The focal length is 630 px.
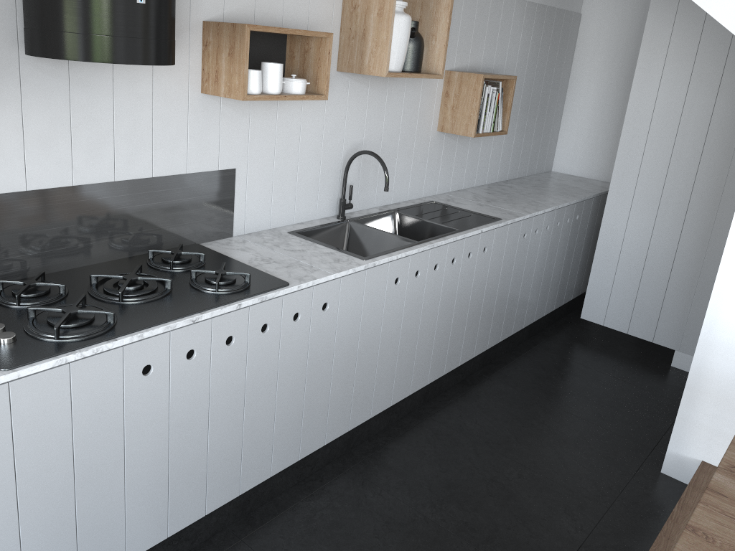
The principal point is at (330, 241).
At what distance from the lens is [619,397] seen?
3.47 metres

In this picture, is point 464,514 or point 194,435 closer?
point 194,435

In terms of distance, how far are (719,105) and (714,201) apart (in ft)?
1.74

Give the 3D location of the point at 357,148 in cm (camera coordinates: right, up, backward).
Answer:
(13, 47, -319)

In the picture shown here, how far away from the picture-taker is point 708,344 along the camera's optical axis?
104 inches

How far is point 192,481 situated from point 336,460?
2.68 ft

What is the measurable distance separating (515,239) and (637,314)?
1.12 m

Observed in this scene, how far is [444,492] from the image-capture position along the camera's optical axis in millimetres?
2602

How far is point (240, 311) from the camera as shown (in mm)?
2065

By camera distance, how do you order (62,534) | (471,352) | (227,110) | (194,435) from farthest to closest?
(471,352)
(227,110)
(194,435)
(62,534)

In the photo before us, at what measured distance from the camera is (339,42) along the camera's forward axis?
2.89 metres

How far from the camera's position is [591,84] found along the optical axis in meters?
4.78

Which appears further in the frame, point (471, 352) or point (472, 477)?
point (471, 352)

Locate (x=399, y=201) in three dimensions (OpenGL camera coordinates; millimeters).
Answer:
(388, 225, -3597)

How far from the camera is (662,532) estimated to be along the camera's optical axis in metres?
2.28

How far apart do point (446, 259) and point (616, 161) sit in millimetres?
1628

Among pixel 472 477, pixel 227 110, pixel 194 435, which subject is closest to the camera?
pixel 194 435

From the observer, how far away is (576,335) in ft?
13.9

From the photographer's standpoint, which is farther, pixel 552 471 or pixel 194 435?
pixel 552 471

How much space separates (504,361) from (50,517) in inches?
107

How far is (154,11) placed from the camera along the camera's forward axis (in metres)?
1.74

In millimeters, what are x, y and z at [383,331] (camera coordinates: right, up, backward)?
(230, -392, -2752)

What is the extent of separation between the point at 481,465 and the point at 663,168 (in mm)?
2145
